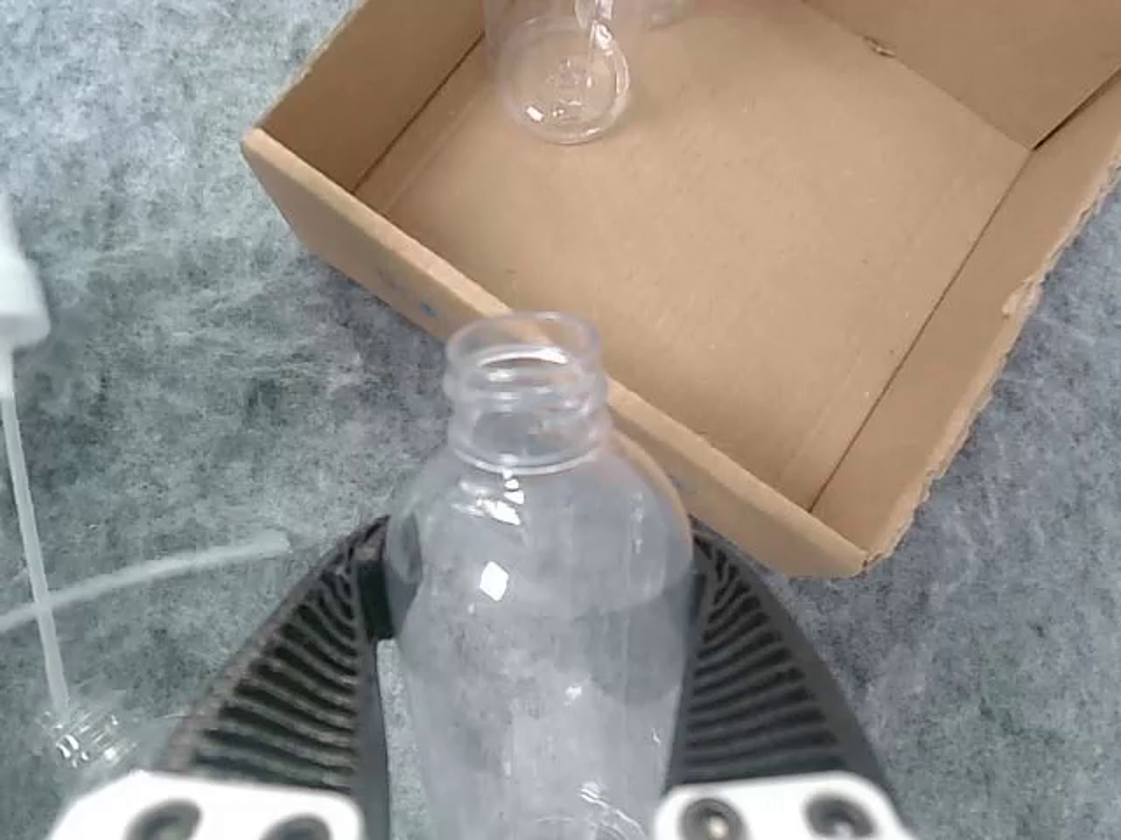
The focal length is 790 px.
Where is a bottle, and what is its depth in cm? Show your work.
Pixel: (563, 53)
Opposite edges: (494, 71), (633, 71)
Size in pixels = 633 - 494 = 139 px
Physical size ≈ 4.2 cm
Distance = focal length × physical size / size in pixels = 790 × 4.2 / 139 = 23.9 cm
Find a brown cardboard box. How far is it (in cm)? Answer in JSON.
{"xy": [834, 200], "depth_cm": 23.5}
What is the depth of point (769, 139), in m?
0.238
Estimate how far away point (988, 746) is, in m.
0.205
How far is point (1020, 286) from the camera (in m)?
0.178
